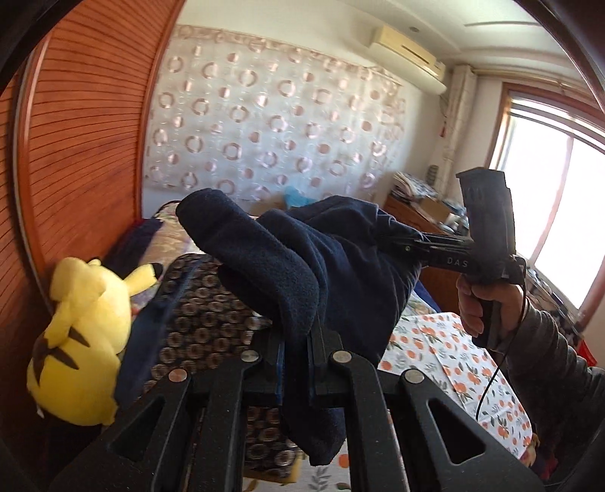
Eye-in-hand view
Query: Depth-wise, point (132, 85) or point (149, 170): which comes first?
Result: Looks like point (132, 85).
Query: Camera-to-point (397, 209) range?
Result: Point (397, 209) sits about 2.10 m away.
Query: camera distance: point (366, 112) less than point (304, 329)? Reply YES or NO.
Result: NO.
